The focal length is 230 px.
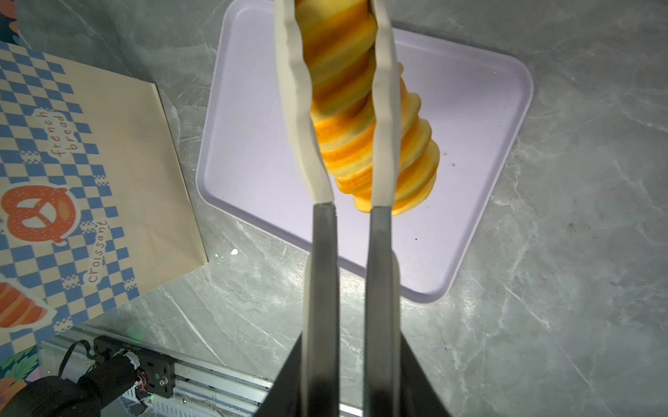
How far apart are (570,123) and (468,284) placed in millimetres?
189

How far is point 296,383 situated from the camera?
0.064 metres

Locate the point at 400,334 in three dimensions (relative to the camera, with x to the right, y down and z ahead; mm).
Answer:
(15, 37, 70)

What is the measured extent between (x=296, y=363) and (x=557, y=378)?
34.8 cm

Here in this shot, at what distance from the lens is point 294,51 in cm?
9.2

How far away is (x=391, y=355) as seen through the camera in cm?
6.7

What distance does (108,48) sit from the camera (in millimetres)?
387

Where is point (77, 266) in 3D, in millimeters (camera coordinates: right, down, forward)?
(-279, 62, 239)

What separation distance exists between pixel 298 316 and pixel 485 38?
399 millimetres

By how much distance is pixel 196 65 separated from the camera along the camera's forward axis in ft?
1.133

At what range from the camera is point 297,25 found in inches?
3.71

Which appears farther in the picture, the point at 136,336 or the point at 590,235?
the point at 136,336

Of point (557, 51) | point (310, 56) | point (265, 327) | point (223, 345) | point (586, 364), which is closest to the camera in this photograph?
point (310, 56)

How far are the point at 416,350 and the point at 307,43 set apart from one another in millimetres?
335

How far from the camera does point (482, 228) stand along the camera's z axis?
0.875ft

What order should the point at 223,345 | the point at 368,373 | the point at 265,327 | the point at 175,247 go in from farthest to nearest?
the point at 223,345 → the point at 265,327 → the point at 175,247 → the point at 368,373

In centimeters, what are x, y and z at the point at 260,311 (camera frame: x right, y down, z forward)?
(-13.9, 16.0, 36.4)

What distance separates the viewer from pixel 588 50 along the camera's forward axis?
22.5 centimetres

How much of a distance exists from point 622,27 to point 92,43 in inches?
28.25

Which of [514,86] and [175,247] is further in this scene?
[175,247]

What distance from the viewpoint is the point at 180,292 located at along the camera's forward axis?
1.331ft

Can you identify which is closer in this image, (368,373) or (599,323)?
(368,373)

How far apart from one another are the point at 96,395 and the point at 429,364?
1.760 ft
